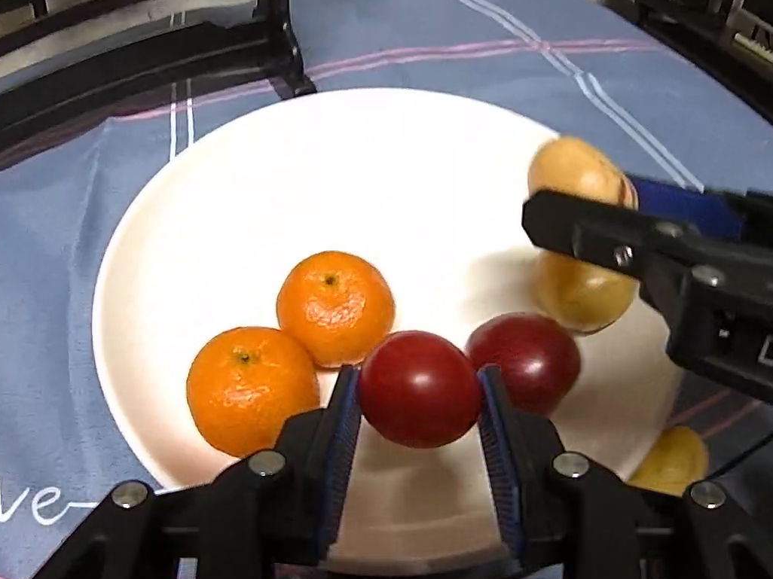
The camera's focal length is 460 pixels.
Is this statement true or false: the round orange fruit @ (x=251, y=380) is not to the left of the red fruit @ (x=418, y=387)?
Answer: false
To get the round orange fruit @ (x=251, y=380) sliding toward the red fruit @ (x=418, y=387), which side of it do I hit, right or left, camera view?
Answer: left
